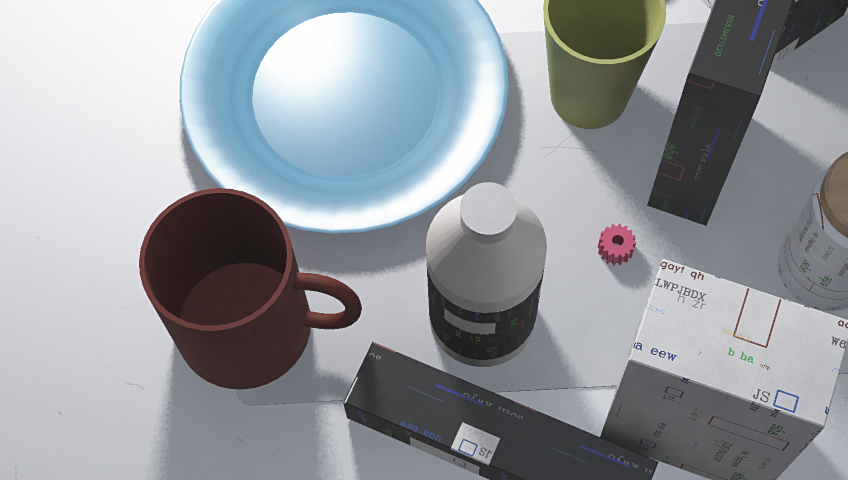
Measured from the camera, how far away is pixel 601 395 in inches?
34.72

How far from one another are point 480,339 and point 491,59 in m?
0.21

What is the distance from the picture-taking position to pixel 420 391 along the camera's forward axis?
2.776 feet

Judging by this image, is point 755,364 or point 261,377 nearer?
point 755,364

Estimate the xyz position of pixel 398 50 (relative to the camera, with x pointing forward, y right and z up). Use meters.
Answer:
(0.972, -0.017, 0.130)

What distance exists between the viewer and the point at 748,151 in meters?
0.94

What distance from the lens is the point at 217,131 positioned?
0.94 meters

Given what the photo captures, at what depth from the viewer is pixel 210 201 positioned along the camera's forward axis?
2.700ft

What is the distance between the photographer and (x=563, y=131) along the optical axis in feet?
3.12

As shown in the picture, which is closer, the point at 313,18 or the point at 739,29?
the point at 739,29

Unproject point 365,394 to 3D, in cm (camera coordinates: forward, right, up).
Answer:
(84.6, -3.5, -9.2)

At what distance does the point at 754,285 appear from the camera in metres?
0.91

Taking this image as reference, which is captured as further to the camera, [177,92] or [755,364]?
[177,92]

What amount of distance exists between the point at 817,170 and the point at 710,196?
0.10 meters

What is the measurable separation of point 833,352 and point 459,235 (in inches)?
7.97

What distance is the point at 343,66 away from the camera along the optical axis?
0.97 m

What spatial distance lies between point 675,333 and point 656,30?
0.738 feet
